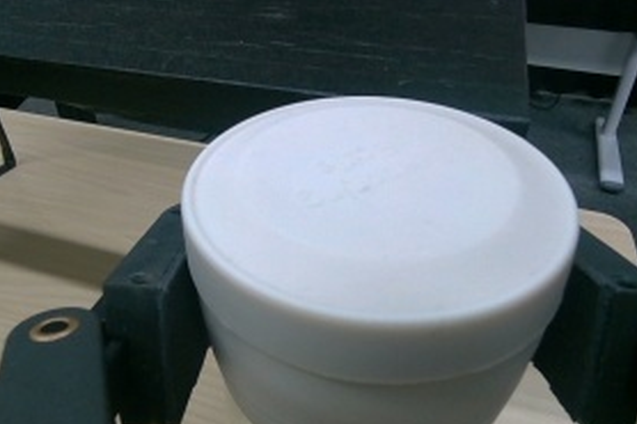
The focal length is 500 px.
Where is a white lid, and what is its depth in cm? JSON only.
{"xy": [381, 225], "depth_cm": 6.9}
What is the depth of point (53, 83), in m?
0.162
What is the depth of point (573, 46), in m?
1.850
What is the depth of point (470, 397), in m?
0.067
